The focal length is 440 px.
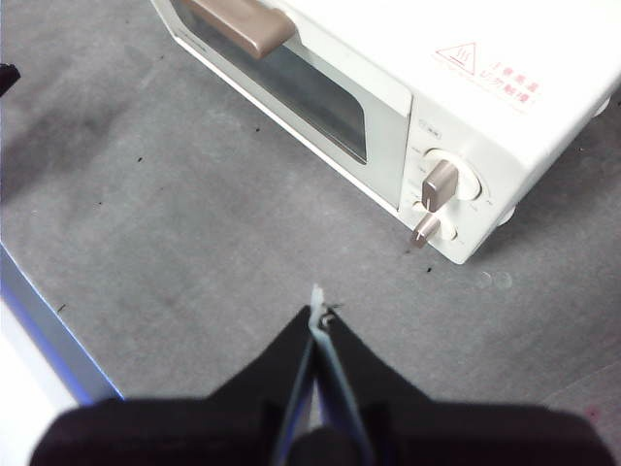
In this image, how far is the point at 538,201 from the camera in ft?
1.255

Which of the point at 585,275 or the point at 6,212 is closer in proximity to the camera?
the point at 585,275

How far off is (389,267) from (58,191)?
336 mm

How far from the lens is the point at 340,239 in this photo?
15.47 inches

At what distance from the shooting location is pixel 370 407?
7.1 cm

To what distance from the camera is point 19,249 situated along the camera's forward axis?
42.6 cm

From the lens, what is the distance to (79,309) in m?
0.400

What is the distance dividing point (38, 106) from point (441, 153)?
456 mm

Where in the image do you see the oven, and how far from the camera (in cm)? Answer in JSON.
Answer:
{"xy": [388, 79], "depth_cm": 21.2}

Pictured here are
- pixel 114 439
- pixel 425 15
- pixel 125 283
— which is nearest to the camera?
pixel 114 439

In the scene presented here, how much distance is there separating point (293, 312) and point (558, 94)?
260 mm

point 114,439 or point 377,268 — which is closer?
point 114,439

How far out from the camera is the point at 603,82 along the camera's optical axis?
0.189 meters

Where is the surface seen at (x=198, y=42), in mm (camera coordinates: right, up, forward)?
(-110, 174, 404)

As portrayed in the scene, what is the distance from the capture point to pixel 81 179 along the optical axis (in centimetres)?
44.3

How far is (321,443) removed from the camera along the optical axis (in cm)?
8.4

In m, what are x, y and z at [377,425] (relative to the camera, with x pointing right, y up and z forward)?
(0.009, -0.028, 0.064)

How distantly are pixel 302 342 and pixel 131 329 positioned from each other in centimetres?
33.3
